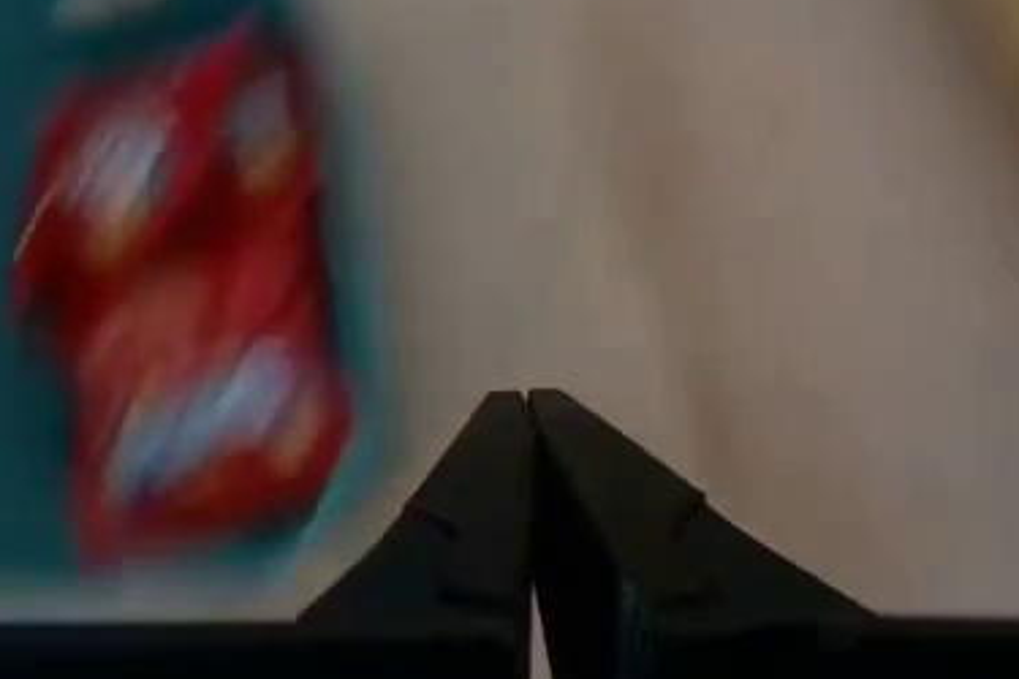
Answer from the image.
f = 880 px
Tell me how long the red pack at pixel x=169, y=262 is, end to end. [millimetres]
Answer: ~110mm
